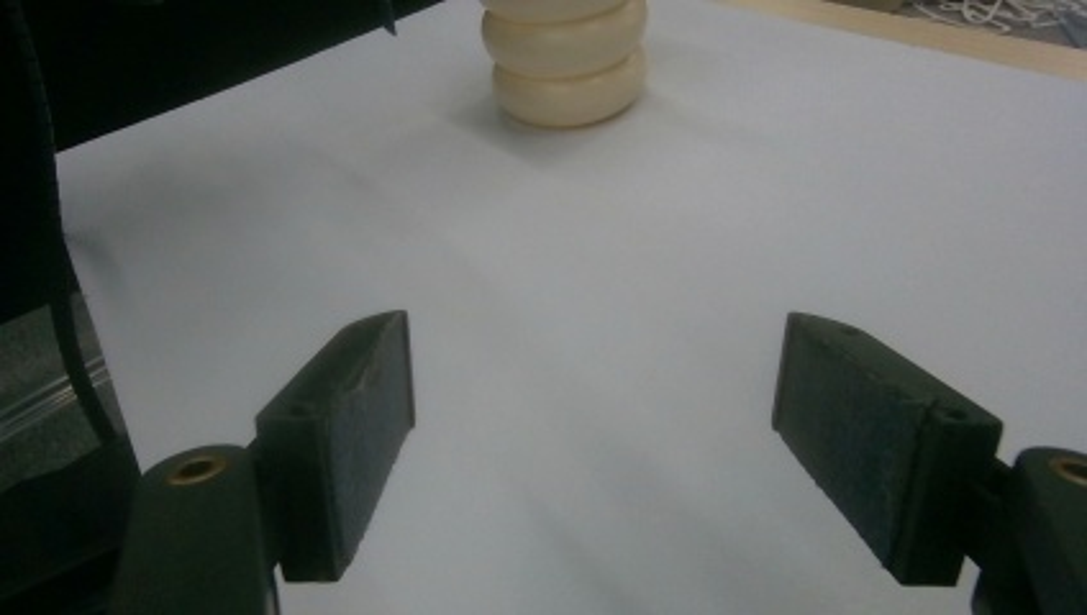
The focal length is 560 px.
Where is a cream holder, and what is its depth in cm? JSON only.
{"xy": [565, 44], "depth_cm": 31.1}
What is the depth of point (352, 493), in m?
0.075
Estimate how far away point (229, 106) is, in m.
0.439
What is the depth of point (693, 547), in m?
0.176
